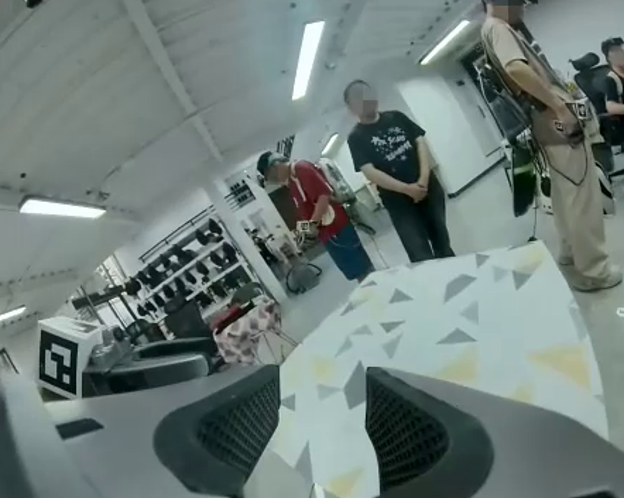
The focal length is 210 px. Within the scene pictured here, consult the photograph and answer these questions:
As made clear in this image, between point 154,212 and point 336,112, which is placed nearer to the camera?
point 154,212

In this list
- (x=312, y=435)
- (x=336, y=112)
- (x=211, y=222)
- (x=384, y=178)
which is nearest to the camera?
(x=312, y=435)

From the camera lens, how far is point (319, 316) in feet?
8.203

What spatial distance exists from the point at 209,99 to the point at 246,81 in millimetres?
529

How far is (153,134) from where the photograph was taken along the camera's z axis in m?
2.226

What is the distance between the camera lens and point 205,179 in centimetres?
379.0

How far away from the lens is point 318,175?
5.171 feet

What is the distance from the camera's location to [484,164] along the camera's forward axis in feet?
12.158

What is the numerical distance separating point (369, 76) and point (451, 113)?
1.858 m

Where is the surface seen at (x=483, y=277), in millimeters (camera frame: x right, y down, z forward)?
(437, 67, 450)

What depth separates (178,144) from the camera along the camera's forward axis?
109.03 inches

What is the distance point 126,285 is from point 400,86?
624.6 centimetres

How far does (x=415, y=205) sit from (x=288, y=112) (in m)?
3.582

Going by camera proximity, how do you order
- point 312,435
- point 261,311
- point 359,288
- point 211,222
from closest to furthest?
point 312,435
point 359,288
point 261,311
point 211,222

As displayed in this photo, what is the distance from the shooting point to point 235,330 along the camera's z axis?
138.3cm

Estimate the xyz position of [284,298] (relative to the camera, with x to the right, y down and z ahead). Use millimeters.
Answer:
(-519, 920, 3904)

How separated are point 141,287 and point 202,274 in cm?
117.3

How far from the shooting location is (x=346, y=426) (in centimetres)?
31.6

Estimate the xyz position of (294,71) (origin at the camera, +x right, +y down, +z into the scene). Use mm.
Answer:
(-279, -2595, 2637)

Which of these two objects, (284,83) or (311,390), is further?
(284,83)

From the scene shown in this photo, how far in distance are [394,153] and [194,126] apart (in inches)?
111.63

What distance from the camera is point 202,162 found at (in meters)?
3.736
